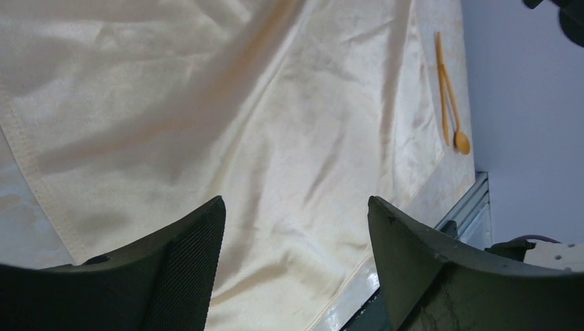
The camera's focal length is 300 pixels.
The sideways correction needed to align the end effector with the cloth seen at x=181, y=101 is 8.2 centimetres to the left.
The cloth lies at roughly 21.0 centimetres from the camera.
